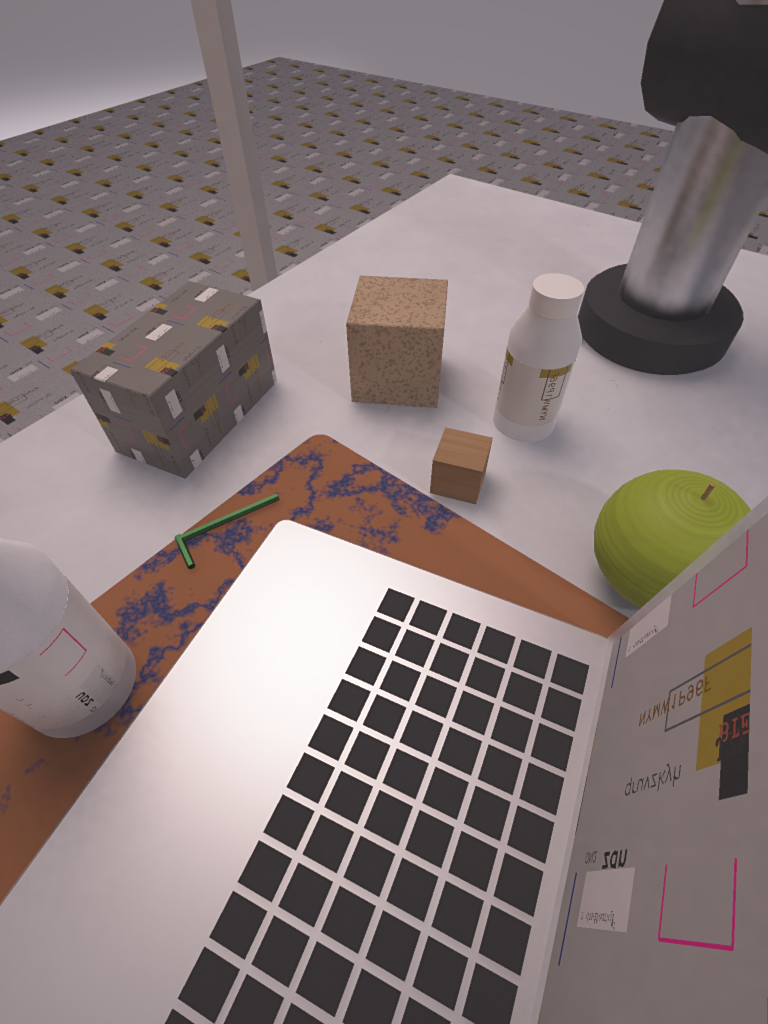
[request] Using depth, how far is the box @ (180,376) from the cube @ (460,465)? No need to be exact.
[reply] Estimated: 18 centimeters.
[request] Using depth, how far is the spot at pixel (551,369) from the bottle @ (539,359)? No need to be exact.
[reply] Estimated: 1 centimeter.
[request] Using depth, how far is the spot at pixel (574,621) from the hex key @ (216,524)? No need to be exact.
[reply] Estimated: 22 centimeters.
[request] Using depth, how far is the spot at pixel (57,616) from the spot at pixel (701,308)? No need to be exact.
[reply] Estimated: 48 centimeters.
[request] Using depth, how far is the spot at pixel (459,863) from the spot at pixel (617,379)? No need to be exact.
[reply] Estimated: 37 centimeters.
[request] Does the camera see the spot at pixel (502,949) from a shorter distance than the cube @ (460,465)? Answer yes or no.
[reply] yes
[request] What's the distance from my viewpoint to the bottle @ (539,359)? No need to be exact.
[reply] The camera is 34 centimeters from the bottle @ (539,359).
